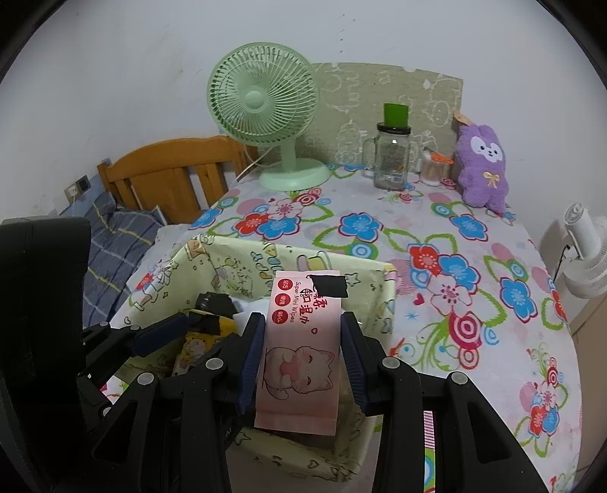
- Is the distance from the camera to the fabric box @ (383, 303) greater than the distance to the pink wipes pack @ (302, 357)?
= yes
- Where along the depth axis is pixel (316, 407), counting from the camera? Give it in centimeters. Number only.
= 9.4
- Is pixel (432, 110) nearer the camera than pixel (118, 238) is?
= yes
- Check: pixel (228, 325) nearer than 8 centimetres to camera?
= no
